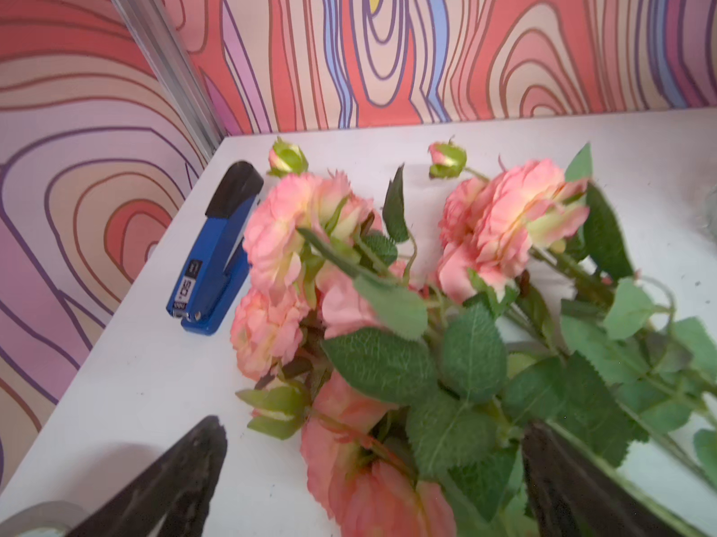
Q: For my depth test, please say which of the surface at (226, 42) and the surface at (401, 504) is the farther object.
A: the surface at (226, 42)
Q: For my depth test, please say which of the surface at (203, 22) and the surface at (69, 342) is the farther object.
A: the surface at (203, 22)
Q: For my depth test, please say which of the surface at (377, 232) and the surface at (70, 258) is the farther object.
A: the surface at (70, 258)
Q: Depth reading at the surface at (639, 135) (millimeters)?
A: 326 millimeters
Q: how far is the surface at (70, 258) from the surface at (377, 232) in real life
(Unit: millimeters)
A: 301 millimeters
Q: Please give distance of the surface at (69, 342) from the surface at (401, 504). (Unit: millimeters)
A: 335 millimeters
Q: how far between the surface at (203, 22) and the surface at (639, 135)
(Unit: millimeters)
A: 535 millimeters
